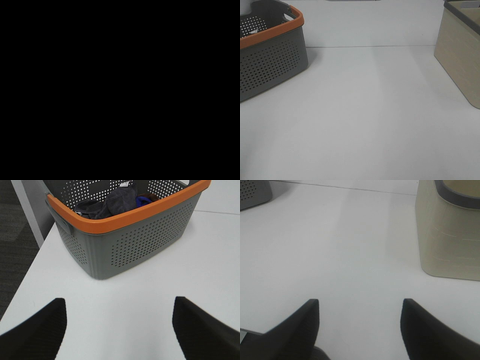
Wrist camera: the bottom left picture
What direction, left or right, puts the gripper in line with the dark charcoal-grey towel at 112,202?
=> left
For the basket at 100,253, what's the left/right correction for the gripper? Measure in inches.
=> left: 1.3 inches
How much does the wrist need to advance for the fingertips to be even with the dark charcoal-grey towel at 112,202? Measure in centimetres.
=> roughly 42.0 centimetres
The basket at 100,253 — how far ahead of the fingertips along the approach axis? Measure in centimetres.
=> roughly 25.2 centimetres
